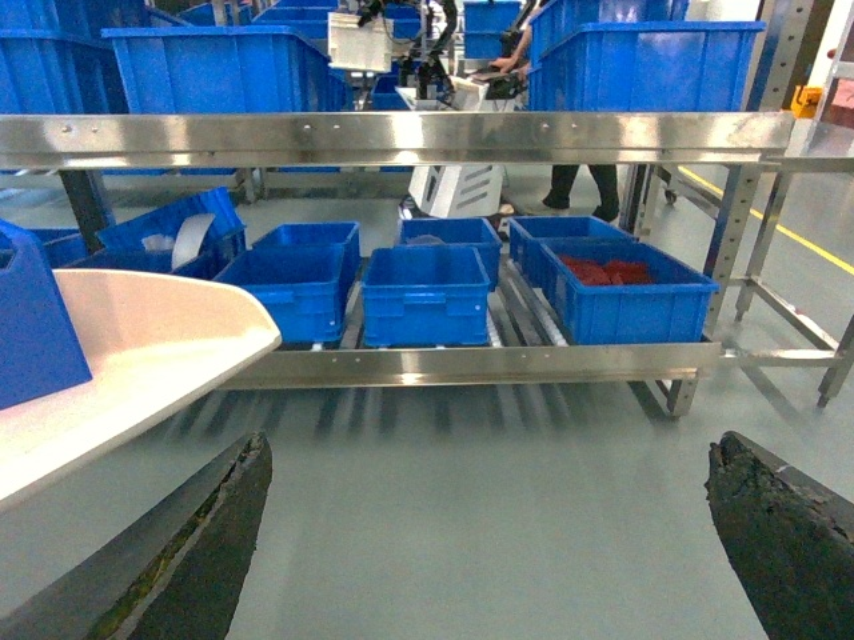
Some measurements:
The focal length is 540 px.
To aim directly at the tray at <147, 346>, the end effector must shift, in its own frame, down.
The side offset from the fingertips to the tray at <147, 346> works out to 0.17 meters to the left.
